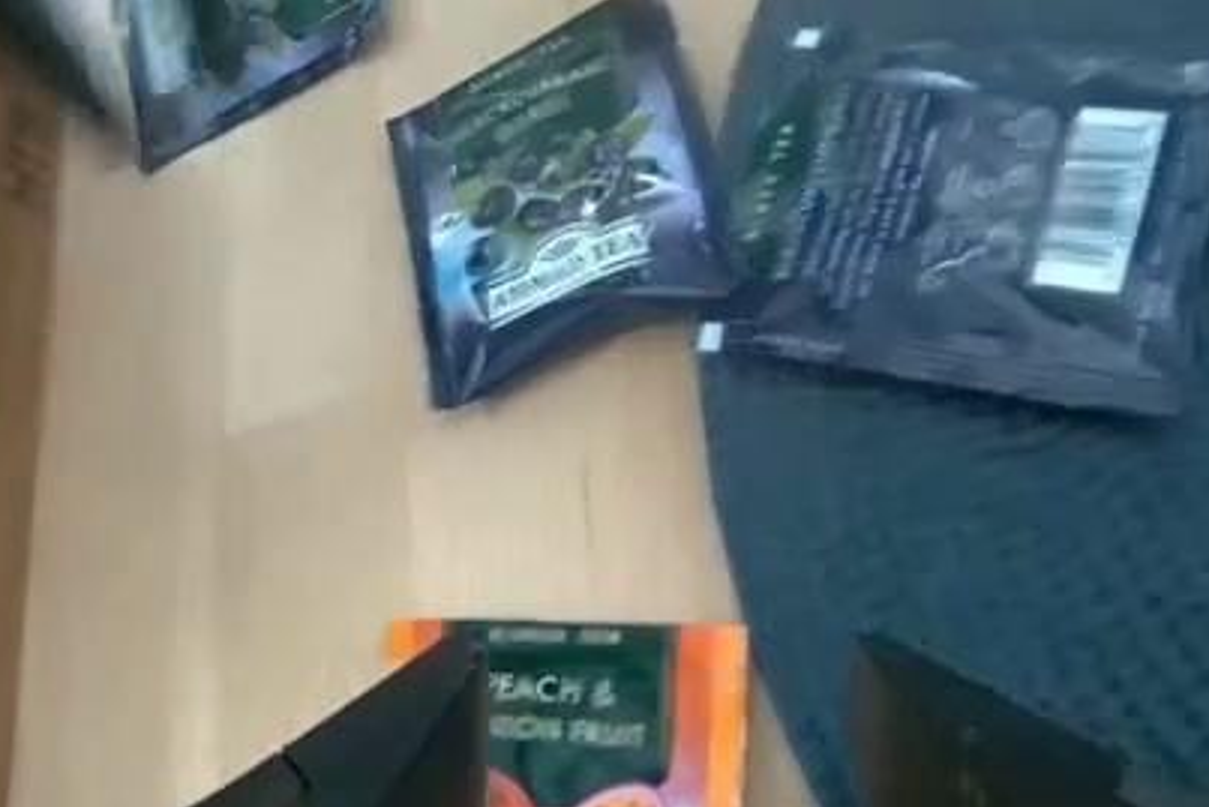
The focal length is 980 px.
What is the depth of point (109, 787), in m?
0.197
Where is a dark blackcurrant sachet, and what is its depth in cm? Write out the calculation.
Position in the image: (568, 226)
Edge pixels: (413, 253), (706, 131)
Apparent span = √((706 − 413)² + (253 − 131)²) = 317 px
Actual span ≈ 6.3 cm
Distance from the camera = focal length × actual span / apparent span = 980 × 6.3 / 317 = 19.5 cm
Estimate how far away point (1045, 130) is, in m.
0.154
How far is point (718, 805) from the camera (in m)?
0.147
